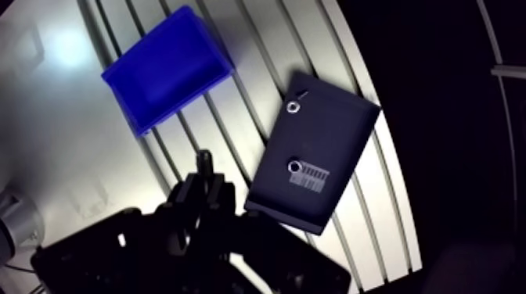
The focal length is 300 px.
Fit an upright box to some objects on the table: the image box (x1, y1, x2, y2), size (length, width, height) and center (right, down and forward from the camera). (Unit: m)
- blue plastic bin: [102, 6, 232, 136]; [0.167, 0.114, 0.066]; [-0.133, -0.101, 0.378] m

